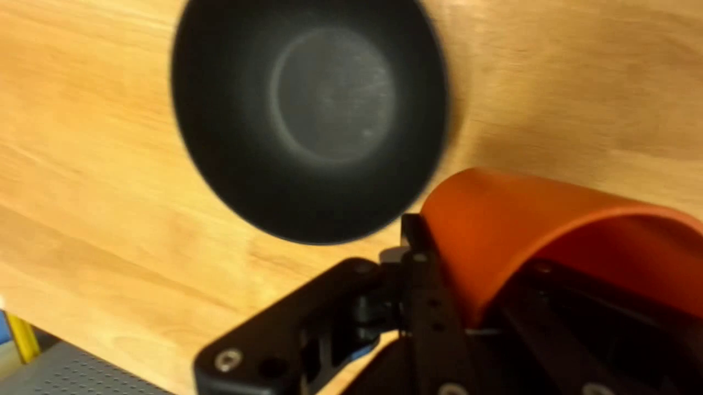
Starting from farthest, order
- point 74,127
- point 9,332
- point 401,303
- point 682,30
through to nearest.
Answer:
point 9,332 → point 74,127 → point 682,30 → point 401,303

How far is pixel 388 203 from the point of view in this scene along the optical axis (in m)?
0.25

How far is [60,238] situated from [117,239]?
0.266 ft

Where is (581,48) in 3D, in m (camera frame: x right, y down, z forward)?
(0.137, -0.091, 0.242)

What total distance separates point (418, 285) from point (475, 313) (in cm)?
1.6

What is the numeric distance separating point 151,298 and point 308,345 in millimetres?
395

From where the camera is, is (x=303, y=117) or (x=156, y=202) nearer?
(x=303, y=117)

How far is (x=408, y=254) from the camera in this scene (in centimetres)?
12.9

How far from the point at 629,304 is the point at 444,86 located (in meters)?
0.14

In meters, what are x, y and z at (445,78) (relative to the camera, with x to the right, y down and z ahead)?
(0.048, -0.064, 0.212)

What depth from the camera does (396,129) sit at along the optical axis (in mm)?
279

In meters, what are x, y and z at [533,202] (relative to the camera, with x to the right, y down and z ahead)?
(0.052, 0.001, 0.118)

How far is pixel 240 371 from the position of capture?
0.269ft

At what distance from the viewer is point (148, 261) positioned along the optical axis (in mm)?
410

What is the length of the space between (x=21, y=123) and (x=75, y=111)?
76mm

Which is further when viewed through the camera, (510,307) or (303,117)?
(303,117)

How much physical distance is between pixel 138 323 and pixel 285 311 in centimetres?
42.6

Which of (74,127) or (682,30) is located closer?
(682,30)

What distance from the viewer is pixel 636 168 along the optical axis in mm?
254

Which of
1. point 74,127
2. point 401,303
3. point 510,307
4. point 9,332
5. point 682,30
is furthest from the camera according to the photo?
point 9,332

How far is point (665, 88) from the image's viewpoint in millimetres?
236

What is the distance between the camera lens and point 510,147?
0.27m

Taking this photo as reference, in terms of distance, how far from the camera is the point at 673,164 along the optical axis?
248 millimetres
